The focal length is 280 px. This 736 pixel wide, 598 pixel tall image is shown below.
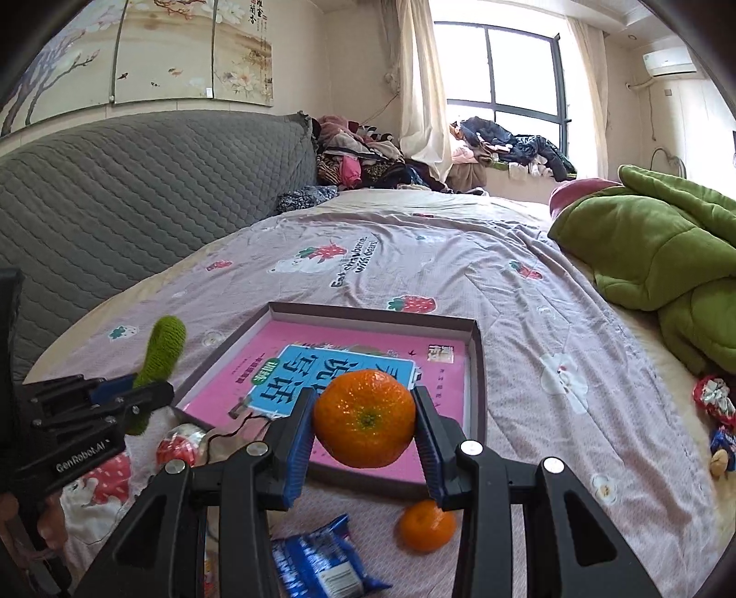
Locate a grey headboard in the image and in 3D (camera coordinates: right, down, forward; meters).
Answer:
[138, 207], at (-0.688, -0.347, 0.597)

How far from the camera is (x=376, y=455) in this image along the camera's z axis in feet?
0.295

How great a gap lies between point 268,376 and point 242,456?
0.843ft

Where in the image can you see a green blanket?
(658,258)

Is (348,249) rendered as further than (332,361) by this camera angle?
Yes

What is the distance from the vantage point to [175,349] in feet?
0.551

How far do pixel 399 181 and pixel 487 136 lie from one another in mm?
1430

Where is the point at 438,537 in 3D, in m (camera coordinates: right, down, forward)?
(0.047, 0.139, 0.139)

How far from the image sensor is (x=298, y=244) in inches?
27.34

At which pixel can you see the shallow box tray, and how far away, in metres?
(476, 368), 0.284 metres

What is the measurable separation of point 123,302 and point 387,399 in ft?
2.392

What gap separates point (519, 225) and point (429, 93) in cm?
194.2

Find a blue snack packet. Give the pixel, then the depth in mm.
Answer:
(322, 559), 126 mm

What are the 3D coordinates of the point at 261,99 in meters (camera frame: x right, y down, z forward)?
(-0.651, -1.401, 1.278)

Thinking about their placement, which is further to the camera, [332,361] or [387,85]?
[387,85]

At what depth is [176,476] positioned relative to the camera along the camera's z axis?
0.056 meters

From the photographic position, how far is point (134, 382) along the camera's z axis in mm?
148

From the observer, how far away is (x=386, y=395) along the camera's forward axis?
99mm

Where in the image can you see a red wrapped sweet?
[177,444]

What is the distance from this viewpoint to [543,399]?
0.813 feet

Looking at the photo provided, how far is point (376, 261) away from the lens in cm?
57.0

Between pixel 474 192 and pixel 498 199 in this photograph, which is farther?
pixel 474 192
